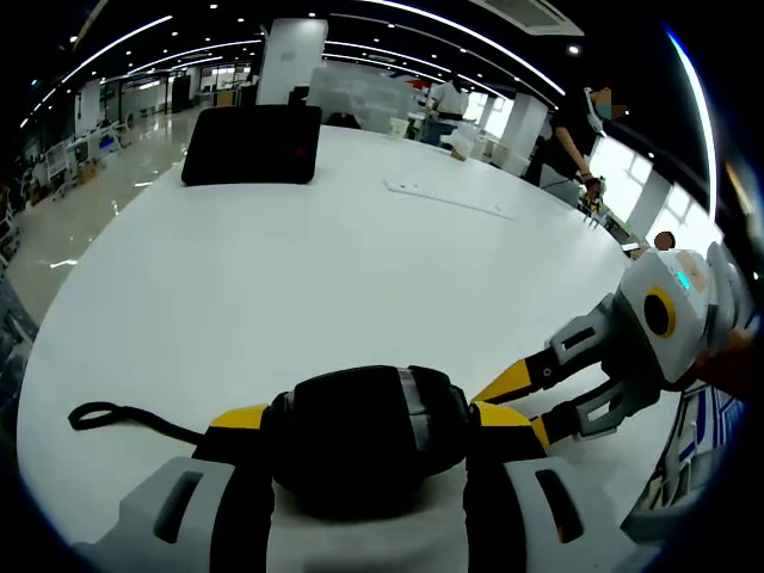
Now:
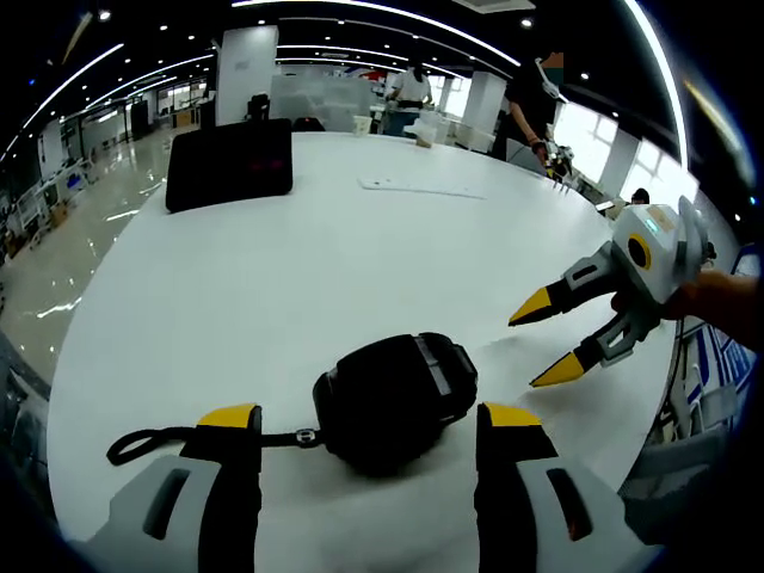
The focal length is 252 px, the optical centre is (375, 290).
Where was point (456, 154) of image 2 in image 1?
[490, 172]
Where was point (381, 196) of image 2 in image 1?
[405, 201]
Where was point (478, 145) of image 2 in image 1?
[512, 167]
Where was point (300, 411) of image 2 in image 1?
hidden
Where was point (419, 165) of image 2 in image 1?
[450, 176]
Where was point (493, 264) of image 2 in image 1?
[512, 290]
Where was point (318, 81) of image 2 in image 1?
[361, 81]
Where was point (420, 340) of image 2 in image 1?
[407, 376]
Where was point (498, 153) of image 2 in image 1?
[532, 178]
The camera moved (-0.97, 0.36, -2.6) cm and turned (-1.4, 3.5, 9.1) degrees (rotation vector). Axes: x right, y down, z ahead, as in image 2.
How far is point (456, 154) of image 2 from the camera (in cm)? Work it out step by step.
Same point in image 1: (490, 172)
Lens distortion: too large to triangulate
Depth by eye ≈ 93.7 cm
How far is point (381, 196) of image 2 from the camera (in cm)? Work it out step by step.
Same point in image 1: (405, 201)
Lens distortion: small
Without the rotation = (405, 201) rotated by (1.4, -3.5, -9.1) degrees = (375, 192)
Parallax in x = 375 - 381 = -6 px, too small to triangulate
Depth by eye ≈ 44.1 cm
